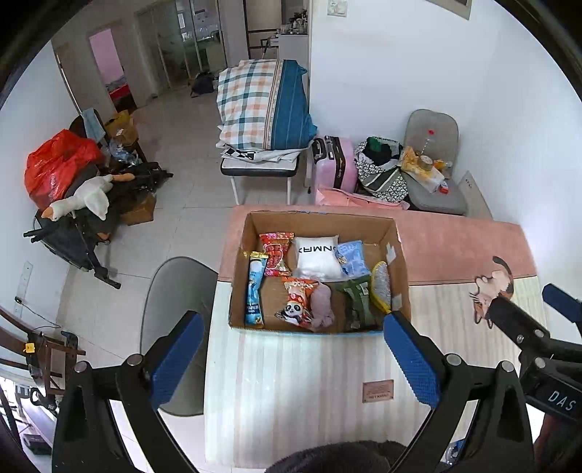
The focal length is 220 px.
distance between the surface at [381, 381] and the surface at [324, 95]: 1186 mm
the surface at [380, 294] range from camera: 422 mm
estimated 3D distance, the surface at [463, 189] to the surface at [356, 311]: 1145 mm
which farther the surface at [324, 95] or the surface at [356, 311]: the surface at [324, 95]
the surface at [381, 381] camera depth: 379 mm
